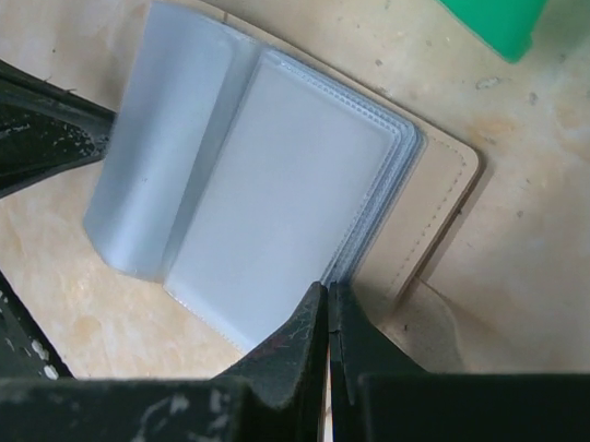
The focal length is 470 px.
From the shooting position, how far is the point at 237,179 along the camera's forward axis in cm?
16.8

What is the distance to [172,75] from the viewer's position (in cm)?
17.2

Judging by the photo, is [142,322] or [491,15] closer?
[491,15]

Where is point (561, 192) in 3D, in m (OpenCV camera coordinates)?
(0.069, -0.007, 0.116)

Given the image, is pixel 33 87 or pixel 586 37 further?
pixel 33 87

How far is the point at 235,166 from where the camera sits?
0.553ft

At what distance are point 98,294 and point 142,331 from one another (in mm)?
35

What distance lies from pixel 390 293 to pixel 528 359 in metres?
0.043

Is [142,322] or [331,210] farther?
[142,322]

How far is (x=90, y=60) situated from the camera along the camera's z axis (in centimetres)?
23.4

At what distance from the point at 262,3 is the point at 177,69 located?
0.126ft

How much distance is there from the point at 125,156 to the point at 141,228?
29mm

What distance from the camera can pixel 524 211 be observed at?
121mm

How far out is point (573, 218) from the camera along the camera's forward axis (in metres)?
0.114

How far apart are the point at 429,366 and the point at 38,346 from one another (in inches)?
8.94

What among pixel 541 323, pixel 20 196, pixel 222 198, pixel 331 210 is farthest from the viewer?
pixel 20 196

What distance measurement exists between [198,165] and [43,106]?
0.062m

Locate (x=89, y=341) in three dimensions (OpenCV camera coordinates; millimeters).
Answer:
(-102, 60, 246)

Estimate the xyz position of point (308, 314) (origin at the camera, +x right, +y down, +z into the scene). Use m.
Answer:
(0.003, 0.022, 0.111)

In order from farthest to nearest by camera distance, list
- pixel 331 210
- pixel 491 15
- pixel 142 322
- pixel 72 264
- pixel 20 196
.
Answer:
pixel 20 196 → pixel 72 264 → pixel 142 322 → pixel 331 210 → pixel 491 15

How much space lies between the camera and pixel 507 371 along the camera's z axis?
0.420 ft

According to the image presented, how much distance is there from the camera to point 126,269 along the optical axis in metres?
0.187

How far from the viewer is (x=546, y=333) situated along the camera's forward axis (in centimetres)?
11.9
